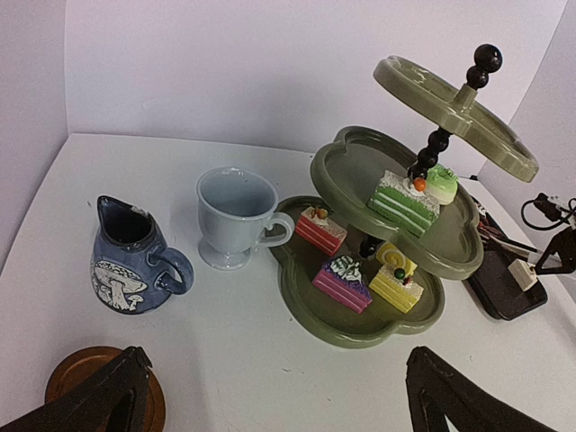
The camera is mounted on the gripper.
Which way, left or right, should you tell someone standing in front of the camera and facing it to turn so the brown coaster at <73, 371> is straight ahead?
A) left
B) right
B)
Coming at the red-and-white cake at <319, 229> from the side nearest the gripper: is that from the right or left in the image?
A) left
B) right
A)
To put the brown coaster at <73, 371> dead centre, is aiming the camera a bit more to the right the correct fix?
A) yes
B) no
B)
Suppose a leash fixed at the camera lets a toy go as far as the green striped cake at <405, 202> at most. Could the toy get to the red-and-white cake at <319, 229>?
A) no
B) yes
A)
